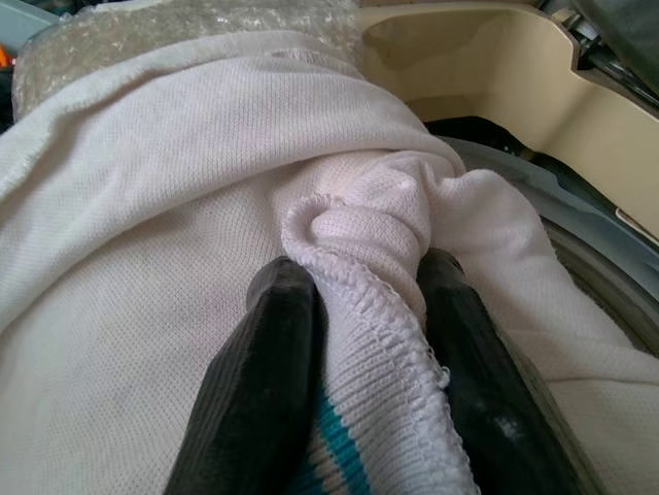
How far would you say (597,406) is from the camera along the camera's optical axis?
0.280 feet

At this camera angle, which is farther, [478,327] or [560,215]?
[560,215]

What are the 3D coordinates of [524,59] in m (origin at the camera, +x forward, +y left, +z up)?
(0.351, -0.162, 0.153)

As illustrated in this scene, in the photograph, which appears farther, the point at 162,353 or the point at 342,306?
the point at 162,353

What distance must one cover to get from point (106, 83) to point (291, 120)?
0.054m

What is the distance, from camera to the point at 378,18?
25.6 centimetres

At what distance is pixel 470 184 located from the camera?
0.108 m

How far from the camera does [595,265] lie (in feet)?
1.195

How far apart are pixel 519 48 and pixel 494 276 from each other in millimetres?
316

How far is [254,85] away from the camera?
0.110 meters

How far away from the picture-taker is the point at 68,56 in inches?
6.39

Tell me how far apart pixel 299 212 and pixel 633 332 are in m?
0.387

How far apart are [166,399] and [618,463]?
0.086m

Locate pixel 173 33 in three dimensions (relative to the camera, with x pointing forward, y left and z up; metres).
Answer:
(0.161, 0.060, 0.080)

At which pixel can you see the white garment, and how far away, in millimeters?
(350, 223), 80 millimeters

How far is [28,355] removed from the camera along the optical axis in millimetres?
102

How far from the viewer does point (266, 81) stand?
0.111 metres

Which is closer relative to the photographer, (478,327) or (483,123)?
(478,327)
